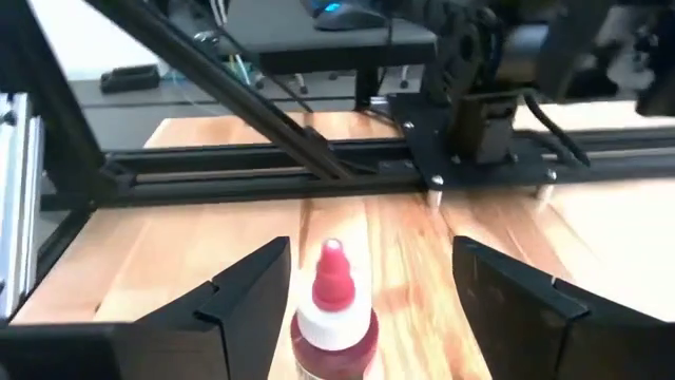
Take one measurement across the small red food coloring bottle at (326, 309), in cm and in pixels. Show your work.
True span ≈ 2.7 cm
Edge pixels: (296, 311), (372, 308)
Span in pixels = √((372 − 296)² + (311 − 308)²) = 76 px
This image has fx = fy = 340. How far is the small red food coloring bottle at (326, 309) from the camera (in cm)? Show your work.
Distance = focal length × true span / span in pixels = 340 × 2.7 / 76 = 12.1 cm
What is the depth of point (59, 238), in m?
0.27
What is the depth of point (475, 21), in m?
0.25
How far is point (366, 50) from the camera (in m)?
0.54
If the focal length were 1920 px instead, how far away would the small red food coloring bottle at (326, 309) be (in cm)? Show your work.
Distance = focal length × true span / span in pixels = 1920 × 2.7 / 76 = 68.2 cm
